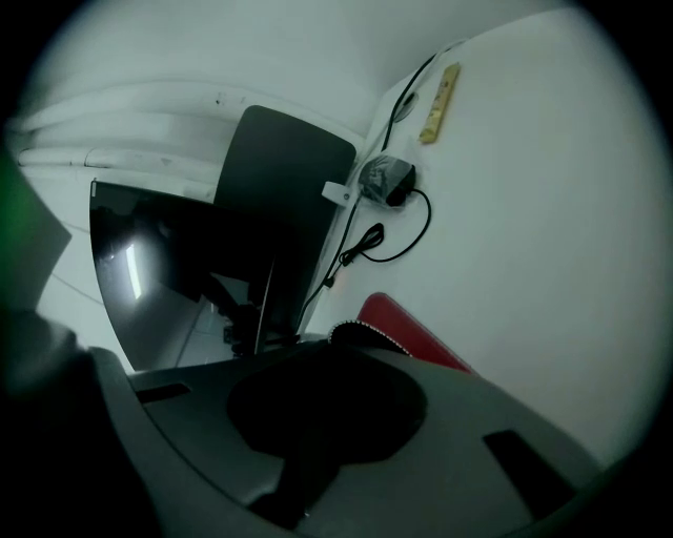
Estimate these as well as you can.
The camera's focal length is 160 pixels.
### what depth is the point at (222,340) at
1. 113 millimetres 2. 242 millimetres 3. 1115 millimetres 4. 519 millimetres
2. 242 millimetres

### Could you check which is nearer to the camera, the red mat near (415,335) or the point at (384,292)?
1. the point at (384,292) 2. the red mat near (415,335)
2. the red mat near (415,335)

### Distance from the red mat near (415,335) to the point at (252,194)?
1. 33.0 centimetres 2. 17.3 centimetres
1. 33.0 centimetres

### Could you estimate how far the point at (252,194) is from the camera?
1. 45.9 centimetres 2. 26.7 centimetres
2. 26.7 centimetres

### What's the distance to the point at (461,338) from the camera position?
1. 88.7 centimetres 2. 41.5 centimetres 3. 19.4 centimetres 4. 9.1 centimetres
4. 9.1 centimetres

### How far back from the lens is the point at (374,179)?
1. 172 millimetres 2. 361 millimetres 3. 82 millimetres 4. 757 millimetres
1. 172 millimetres

